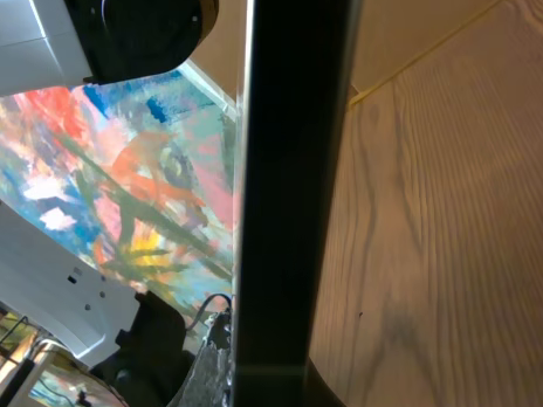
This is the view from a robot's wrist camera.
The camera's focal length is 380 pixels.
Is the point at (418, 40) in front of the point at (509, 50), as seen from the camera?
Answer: No
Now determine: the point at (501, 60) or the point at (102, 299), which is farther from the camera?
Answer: The point at (501, 60)
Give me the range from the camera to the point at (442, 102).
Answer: About 52.4cm
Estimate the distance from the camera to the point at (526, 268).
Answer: About 29.6cm
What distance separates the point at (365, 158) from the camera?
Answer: About 58.1cm
